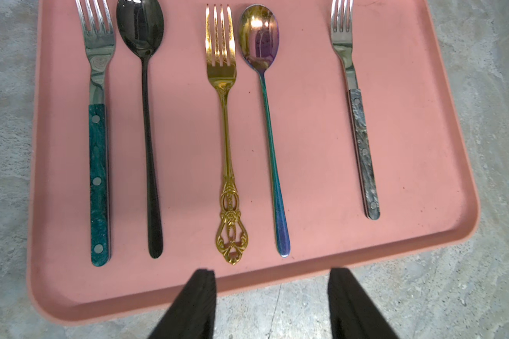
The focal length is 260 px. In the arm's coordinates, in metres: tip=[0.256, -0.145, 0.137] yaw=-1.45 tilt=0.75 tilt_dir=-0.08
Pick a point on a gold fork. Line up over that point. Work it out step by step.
Gold fork: pixel (221, 57)
Spot straight below the gripper: (246, 237)
Offset right in the image: about -0.027 m
Offset up in the image: about 0.148 m
Image right, in the arm's axes = (cos(yaw), sin(yaw)) = (cos(-1.45), sin(-1.45)) = (0.121, -0.993)
Image up, in the arm's axes = (-sin(yaw), cos(yaw)) = (0.993, 0.121)
Move = offset right * image right + offset up * image up = -0.027 * (0.121, -0.993) + 0.148 * (0.993, 0.121) = (0.144, 0.045) m
Target = tip + move = (0.256, -0.145) + (0.144, 0.045) = (0.400, -0.100) m
Distance to move = sqrt(0.144^2 + 0.045^2) = 0.151 m
Lined up before the move (within 0.02 m)? 0.151 >= 0.02, so no
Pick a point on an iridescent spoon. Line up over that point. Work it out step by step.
Iridescent spoon: pixel (257, 28)
Spot straight below the gripper: (246, 237)
Offset right in the image: about 0.004 m
Offset up in the image: about 0.168 m
Image right, in the arm's axes = (cos(yaw), sin(yaw)) = (cos(-1.45), sin(-1.45)) = (0.121, -0.993)
Image up, in the arm's axes = (-sin(yaw), cos(yaw)) = (0.993, 0.121)
Move = offset right * image right + offset up * image up = 0.004 * (0.121, -0.993) + 0.168 * (0.993, 0.121) = (0.167, 0.016) m
Target = tip + move = (0.256, -0.145) + (0.167, 0.016) = (0.423, -0.129) m
Distance to move = sqrt(0.167^2 + 0.016^2) = 0.168 m
Lined up before the move (within 0.02 m)? 0.168 >= 0.02, so no
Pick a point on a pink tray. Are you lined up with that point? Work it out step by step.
Pink tray: pixel (429, 205)
Spot straight below the gripper: (246, 237)
Offset right in the image: about 0.180 m
Offset up in the image: about 0.022 m
Image right, in the arm's axes = (cos(yaw), sin(yaw)) = (cos(-1.45), sin(-1.45)) = (0.121, -0.993)
Image up, in the arm's axes = (-sin(yaw), cos(yaw)) = (0.993, 0.121)
Move = offset right * image right + offset up * image up = 0.180 * (0.121, -0.993) + 0.022 * (0.993, 0.121) = (0.044, -0.176) m
Target = tip + move = (0.256, -0.145) + (0.044, -0.176) = (0.300, -0.321) m
Distance to move = sqrt(0.044^2 + (-0.176)^2) = 0.181 m
Lined up (within 0.02 m)? 0.181 >= 0.02, so no
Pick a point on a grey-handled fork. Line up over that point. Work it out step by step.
Grey-handled fork: pixel (342, 6)
Spot straight below the gripper: (246, 237)
Offset right in the image: about 0.100 m
Offset up in the image: about 0.220 m
Image right, in the arm's axes = (cos(yaw), sin(yaw)) = (cos(-1.45), sin(-1.45)) = (0.121, -0.993)
Image up, in the arm's axes = (-sin(yaw), cos(yaw)) = (0.993, 0.121)
Move = offset right * image right + offset up * image up = 0.100 * (0.121, -0.993) + 0.220 * (0.993, 0.121) = (0.231, -0.073) m
Target = tip + move = (0.256, -0.145) + (0.231, -0.073) = (0.487, -0.218) m
Distance to move = sqrt(0.231^2 + (-0.073)^2) = 0.242 m
Lined up before the move (within 0.02 m)? 0.242 >= 0.02, so no
